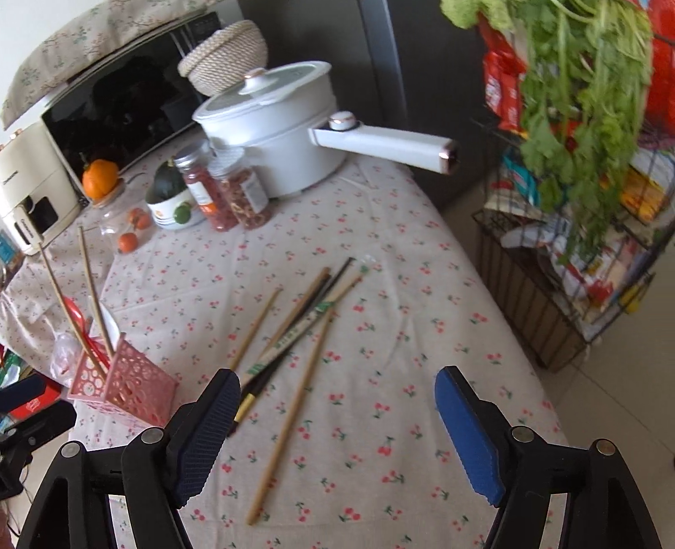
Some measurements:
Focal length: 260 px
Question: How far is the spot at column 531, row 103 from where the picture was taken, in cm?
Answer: about 17.5 cm

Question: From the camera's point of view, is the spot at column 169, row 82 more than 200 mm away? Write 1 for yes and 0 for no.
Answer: 1

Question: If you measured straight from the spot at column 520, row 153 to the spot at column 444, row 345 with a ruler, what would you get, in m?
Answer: about 0.273 m

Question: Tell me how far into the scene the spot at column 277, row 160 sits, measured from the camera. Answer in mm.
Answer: about 434 mm

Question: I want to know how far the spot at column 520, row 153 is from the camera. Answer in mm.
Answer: about 333 mm

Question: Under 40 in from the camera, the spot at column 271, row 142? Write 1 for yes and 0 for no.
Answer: 1

